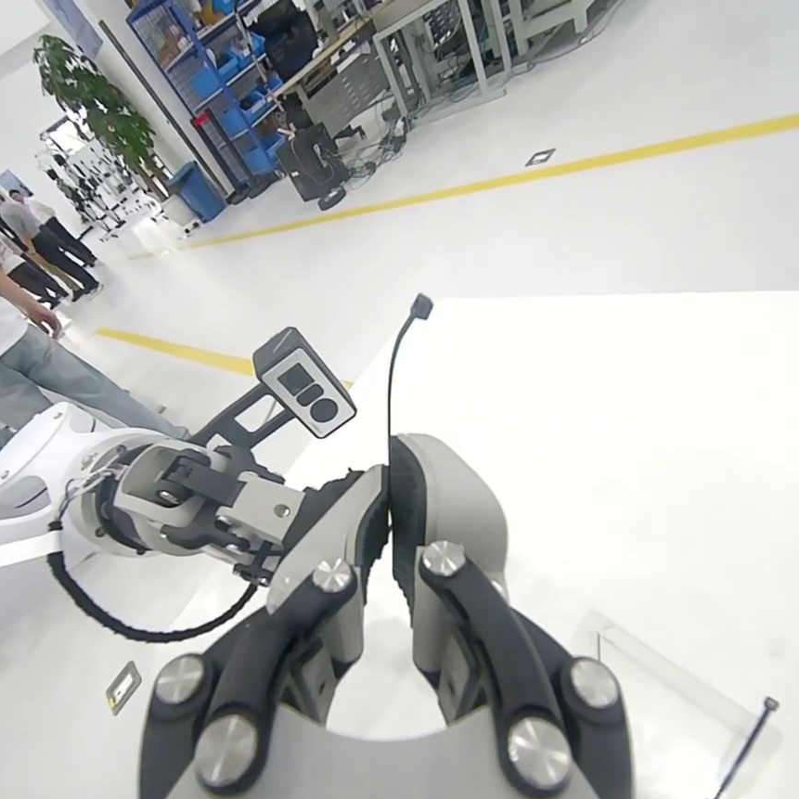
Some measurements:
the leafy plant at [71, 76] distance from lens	399 cm
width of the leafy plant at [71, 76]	51 cm
